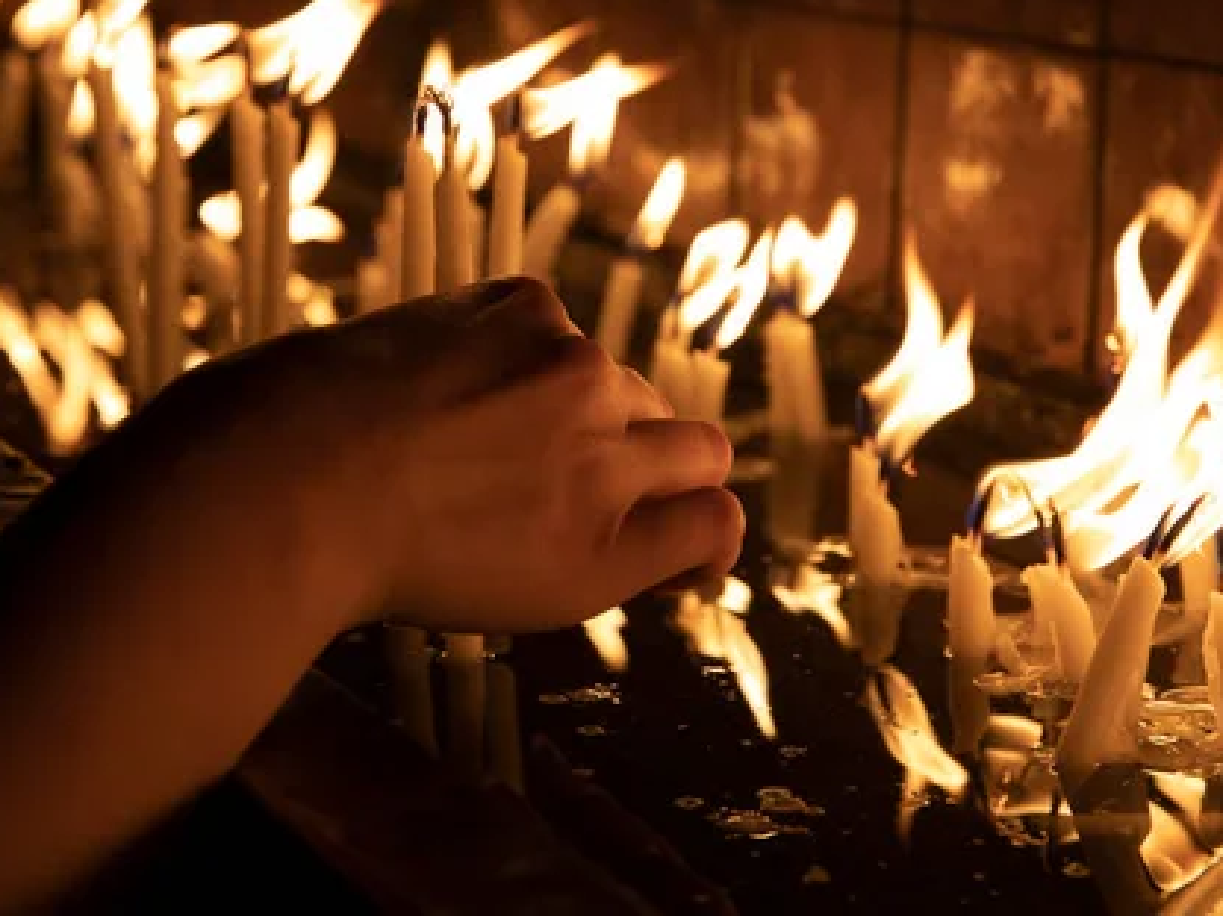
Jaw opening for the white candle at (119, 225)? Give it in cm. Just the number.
1
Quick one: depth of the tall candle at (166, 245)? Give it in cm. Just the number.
120
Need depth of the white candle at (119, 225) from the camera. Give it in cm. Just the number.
129
